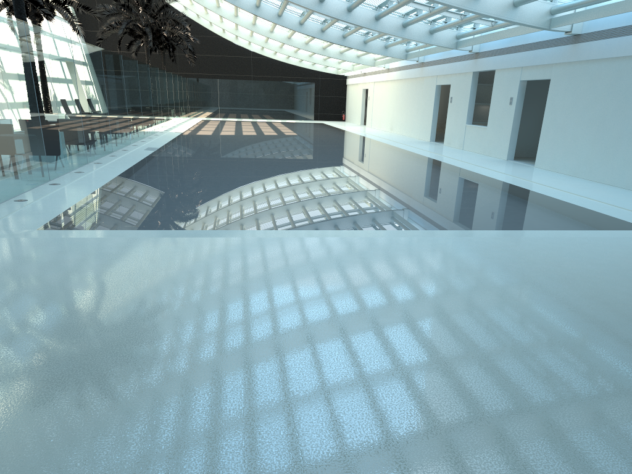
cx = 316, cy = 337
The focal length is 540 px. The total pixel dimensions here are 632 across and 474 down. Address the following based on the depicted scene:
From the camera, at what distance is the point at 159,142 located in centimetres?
1947

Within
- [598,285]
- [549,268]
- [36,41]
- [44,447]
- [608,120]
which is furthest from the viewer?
[608,120]

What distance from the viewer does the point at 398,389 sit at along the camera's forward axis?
3.25m

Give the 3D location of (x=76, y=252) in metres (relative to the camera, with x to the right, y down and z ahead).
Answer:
(-2.57, -0.91, 5.78)

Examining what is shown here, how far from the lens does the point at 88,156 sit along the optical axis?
1287 cm

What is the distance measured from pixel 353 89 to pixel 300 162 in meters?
27.4

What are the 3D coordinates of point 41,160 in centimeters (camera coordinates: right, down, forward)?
(-500, -322, 979)

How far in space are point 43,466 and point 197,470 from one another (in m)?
0.71

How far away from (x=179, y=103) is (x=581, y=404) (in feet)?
115

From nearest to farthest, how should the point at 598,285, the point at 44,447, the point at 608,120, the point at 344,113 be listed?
the point at 44,447, the point at 598,285, the point at 608,120, the point at 344,113

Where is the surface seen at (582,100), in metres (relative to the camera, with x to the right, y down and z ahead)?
(6.46, -5.73, 13.06)

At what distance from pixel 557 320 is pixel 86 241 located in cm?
506

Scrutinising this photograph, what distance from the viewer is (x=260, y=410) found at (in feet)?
9.79

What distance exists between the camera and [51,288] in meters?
4.71

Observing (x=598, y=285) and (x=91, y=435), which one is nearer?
(x=91, y=435)

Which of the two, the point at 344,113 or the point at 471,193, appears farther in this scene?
the point at 344,113

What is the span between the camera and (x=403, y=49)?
23721mm

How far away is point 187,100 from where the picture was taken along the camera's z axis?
125 feet

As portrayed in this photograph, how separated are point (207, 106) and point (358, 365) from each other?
40.6m

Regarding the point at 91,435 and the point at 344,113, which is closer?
the point at 91,435

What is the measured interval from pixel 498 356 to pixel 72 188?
28.5 feet

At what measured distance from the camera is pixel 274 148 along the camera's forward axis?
18734 millimetres

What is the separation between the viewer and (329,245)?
6.40 meters
